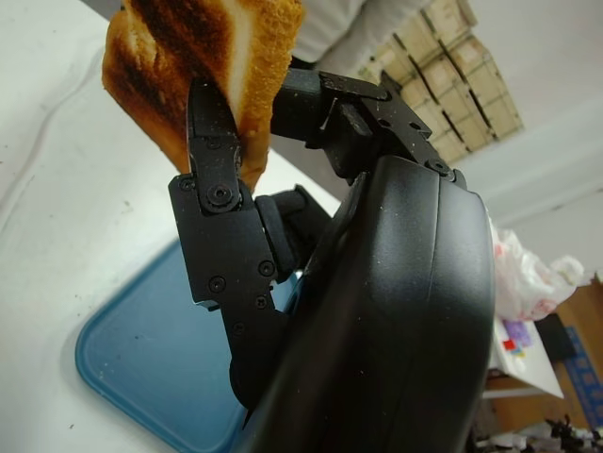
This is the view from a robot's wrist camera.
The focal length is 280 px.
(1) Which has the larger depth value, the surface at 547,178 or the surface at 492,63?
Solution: The surface at 547,178 is the farther one.
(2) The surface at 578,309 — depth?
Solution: 2.28 m.
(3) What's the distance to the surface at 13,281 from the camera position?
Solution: Somewhere near 0.20 m.
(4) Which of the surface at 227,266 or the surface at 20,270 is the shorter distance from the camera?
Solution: The nearer one is the surface at 227,266.
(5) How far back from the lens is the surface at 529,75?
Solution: It's about 2.46 m away.
